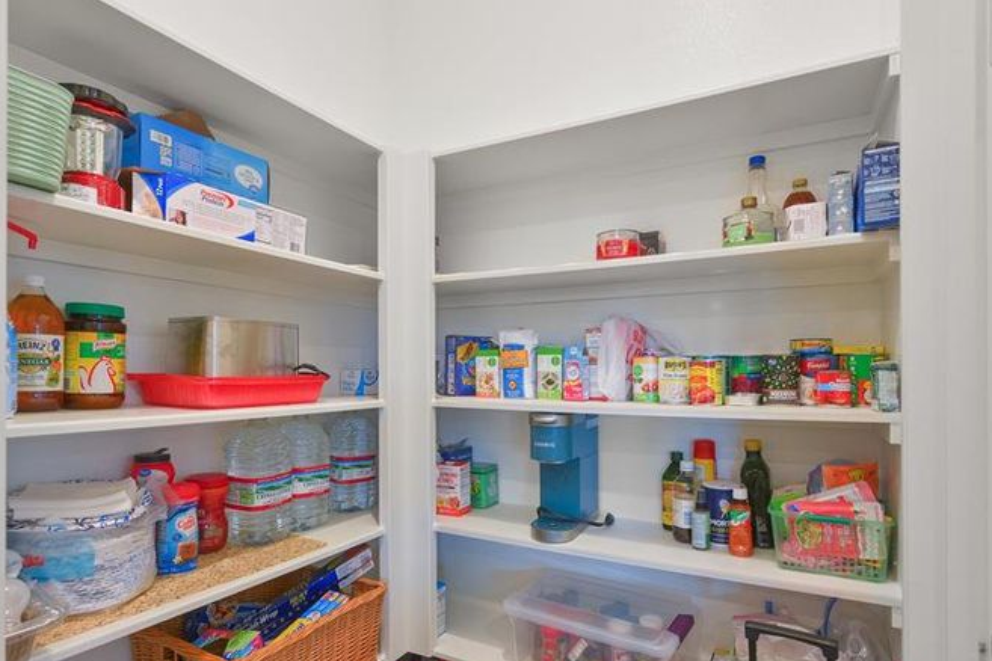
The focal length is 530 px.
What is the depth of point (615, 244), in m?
1.396
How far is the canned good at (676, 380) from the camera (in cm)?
129.9
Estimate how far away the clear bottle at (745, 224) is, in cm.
126.3
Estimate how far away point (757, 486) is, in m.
1.356
